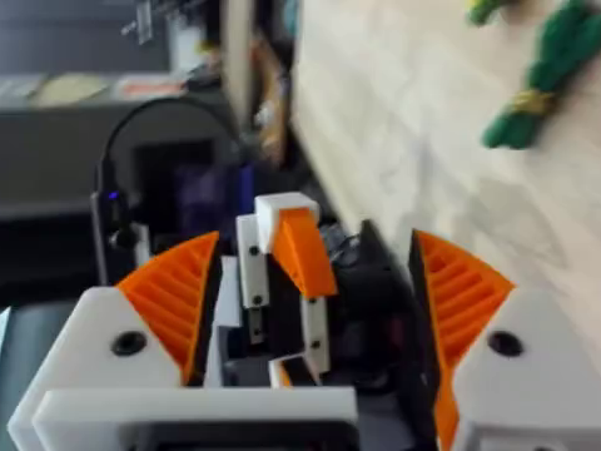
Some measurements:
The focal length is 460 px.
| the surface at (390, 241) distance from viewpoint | 0.551 m. |
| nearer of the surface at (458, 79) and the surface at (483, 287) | The surface at (483, 287). |
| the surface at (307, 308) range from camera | 0.369 m. |
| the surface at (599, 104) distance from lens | 0.258 m. |
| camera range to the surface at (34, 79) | 3.397 m. |
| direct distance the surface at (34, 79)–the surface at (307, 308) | 3.797 m. |
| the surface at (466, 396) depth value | 0.123 m. |
